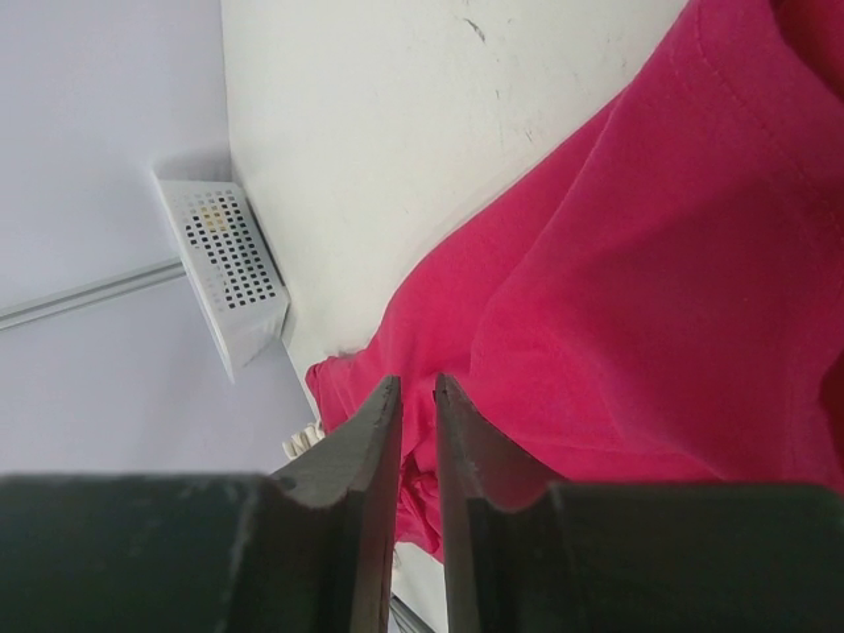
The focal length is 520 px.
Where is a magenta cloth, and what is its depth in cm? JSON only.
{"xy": [637, 310], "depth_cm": 15.2}
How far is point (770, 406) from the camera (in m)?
0.128
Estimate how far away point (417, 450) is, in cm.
39.2
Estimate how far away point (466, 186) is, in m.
0.228
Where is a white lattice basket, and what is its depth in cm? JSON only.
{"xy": [227, 260], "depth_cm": 66.2}
